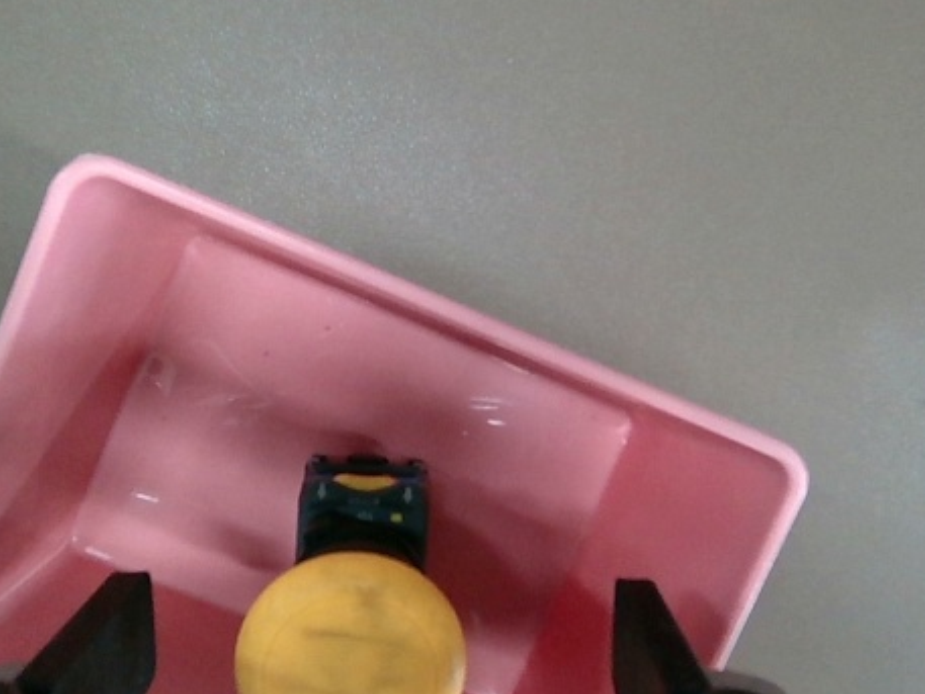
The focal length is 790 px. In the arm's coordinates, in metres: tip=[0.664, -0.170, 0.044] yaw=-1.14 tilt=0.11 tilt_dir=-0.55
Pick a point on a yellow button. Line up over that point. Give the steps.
Yellow button: pixel (353, 654)
Going straight down, the gripper lands at: (390, 597)
Gap right in the image ~ -0.007 m
Gap up in the image ~ 0.006 m, after correcting for the viewing angle (in raw pixels, the point is below the landing spot)
Image right, in the arm's axes = (cos(yaw), sin(yaw)) = (cos(-1.14), sin(-1.14)) = (0.418, -0.909)
Image up, in the arm's axes = (-sin(yaw), cos(yaw)) = (0.909, 0.418)
Move = gap right * image right + gap up * image up = -0.007 * (0.418, -0.909) + 0.006 * (0.909, 0.418) = (0.003, 0.009) m
Goal = tip + move = (0.664, -0.170) + (0.003, 0.009) = (0.667, -0.161) m
Distance to move = sqrt(0.003**2 + 0.009**2) = 0.009 m
Lined up already (within 0.02 m)? 0.009 < 0.02, so yes
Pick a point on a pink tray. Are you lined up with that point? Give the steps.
Pink tray: pixel (33, 332)
Going straight down, the gripper lands at: (390, 597)
Gap right in the image ~ -0.061 m
Gap up in the image ~ 0.058 m
Image right, in the arm's axes = (cos(yaw), sin(yaw)) = (cos(-1.14), sin(-1.14)) = (0.418, -0.909)
Image up, in the arm's axes = (-sin(yaw), cos(yaw)) = (0.909, 0.418)
Move = gap right * image right + gap up * image up = -0.061 * (0.418, -0.909) + 0.058 * (0.909, 0.418) = (0.027, 0.080) m
Goal = tip + move = (0.664, -0.170) + (0.027, 0.080) = (0.691, -0.090) m
Distance to move = sqrt(0.027**2 + 0.080**2) = 0.084 m
Lined up (within 0.02 m)? 0.084 >= 0.02, so no
